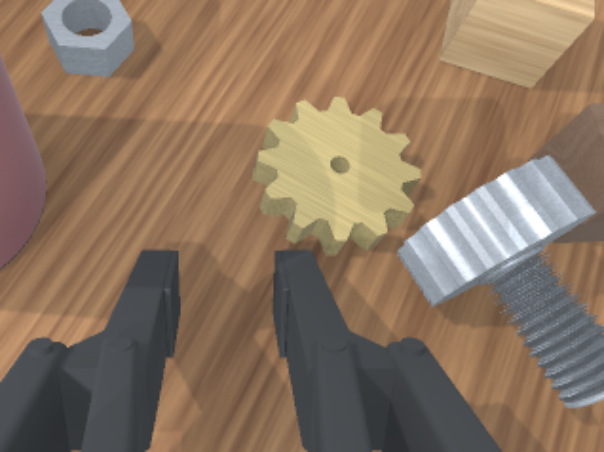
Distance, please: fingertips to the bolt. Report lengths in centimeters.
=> 7.9
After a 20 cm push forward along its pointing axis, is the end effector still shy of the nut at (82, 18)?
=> No
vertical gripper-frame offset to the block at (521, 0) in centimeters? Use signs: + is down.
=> -7.4
